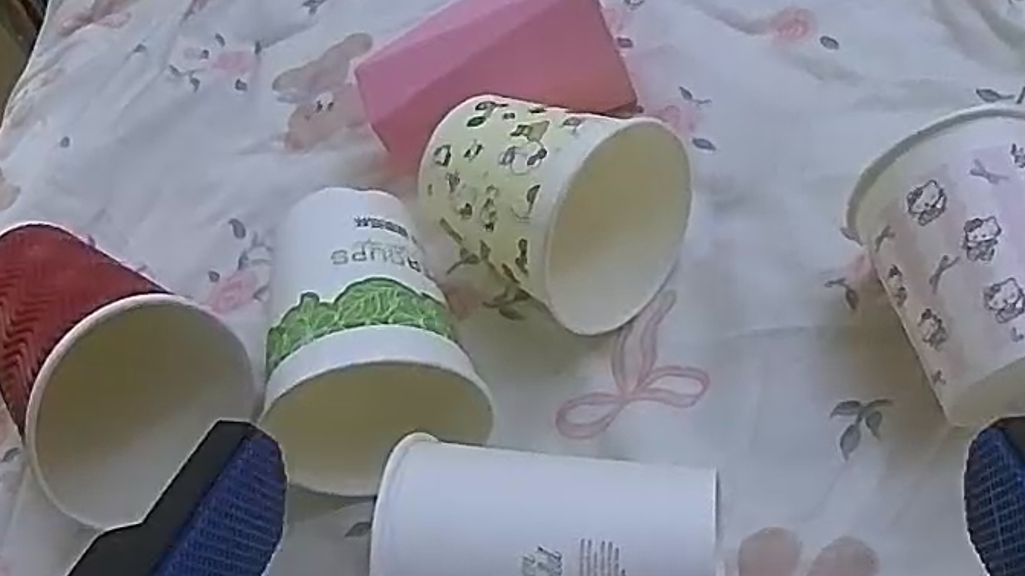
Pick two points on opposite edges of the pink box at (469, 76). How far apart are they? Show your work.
Real size ≈ 9.7 cm
Edges: (364, 118), (608, 21)
Size in the image = √((608 - 364)² + (118 - 21)²) = 263 px
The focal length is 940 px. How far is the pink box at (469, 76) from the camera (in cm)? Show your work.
Distance from the camera = focal length · real size / size in the image = 940 · 9.7 / 263 = 34.7 cm
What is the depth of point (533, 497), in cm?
21.6
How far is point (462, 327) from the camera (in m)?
0.324
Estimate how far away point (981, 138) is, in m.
0.249
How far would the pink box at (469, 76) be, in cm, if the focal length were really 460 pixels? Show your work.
Distance from the camera = focal length · real size / size in the image = 460 · 9.7 / 263 = 17.0 cm
